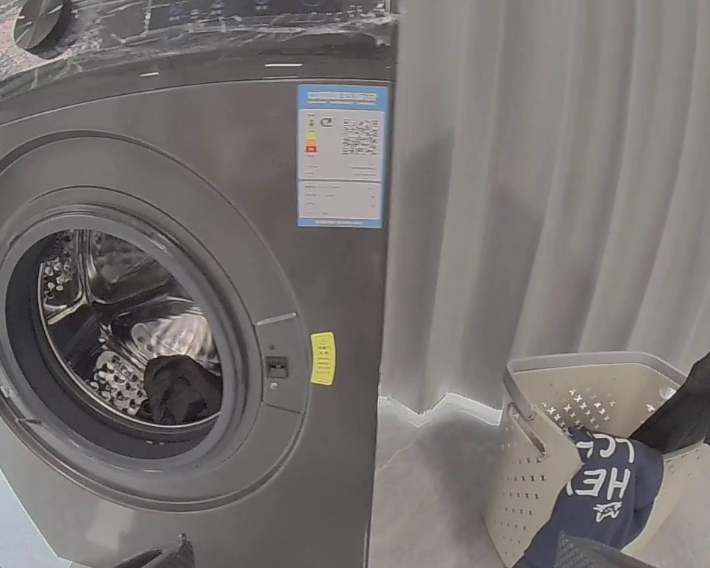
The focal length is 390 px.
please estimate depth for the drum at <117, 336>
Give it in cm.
70.2 centimetres.
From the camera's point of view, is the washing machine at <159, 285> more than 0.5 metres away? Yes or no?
Yes.
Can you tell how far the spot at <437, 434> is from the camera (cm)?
95.8 centimetres.
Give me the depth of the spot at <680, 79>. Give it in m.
0.745 metres.
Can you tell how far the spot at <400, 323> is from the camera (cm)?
100.0 centimetres.
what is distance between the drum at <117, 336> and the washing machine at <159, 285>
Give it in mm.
172 millimetres.
